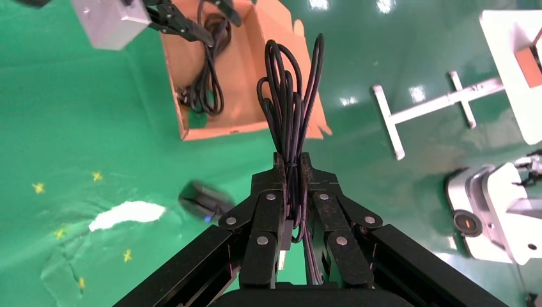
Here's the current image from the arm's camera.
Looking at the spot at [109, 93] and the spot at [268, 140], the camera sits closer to the spot at [109, 93].
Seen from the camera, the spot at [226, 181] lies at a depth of 50.0 centimetres.
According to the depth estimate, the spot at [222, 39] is 54.6 centimetres from the camera.
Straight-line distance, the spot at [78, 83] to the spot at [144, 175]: 17.1 centimetres.
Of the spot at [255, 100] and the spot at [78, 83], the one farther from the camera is the spot at [255, 100].
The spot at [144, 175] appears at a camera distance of 44.1 centimetres.
